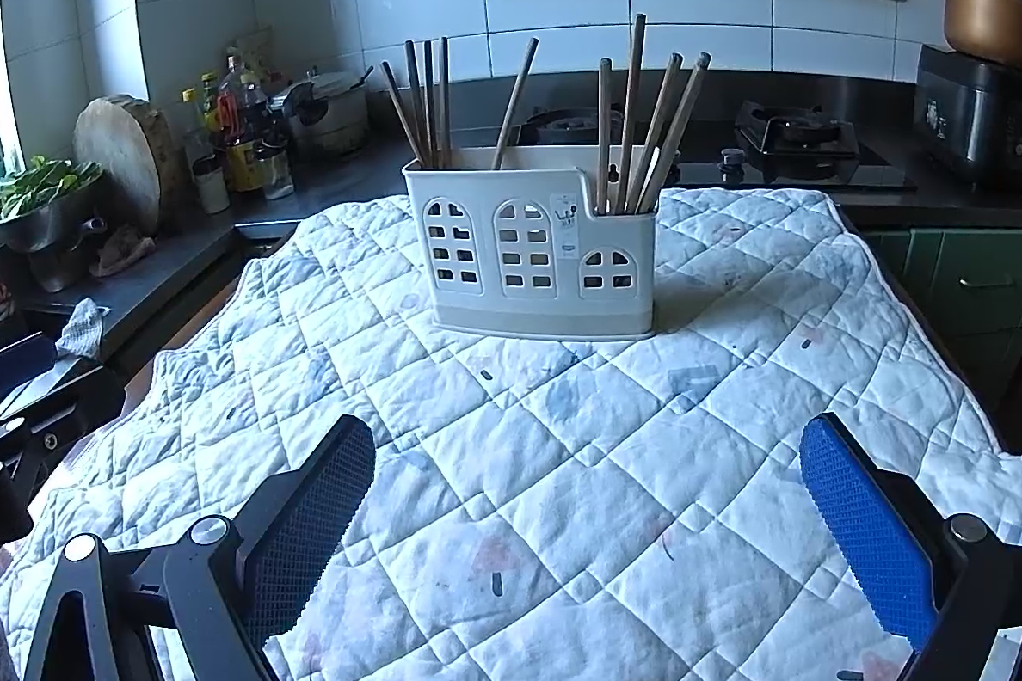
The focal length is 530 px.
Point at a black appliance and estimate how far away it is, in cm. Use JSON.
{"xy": [983, 119], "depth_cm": 70.2}
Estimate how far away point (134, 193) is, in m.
0.722
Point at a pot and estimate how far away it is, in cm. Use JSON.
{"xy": [988, 21], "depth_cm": 65.6}
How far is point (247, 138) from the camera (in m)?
0.873
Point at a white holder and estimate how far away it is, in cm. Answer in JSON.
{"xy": [520, 258], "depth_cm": 40.5}
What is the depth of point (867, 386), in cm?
35.2
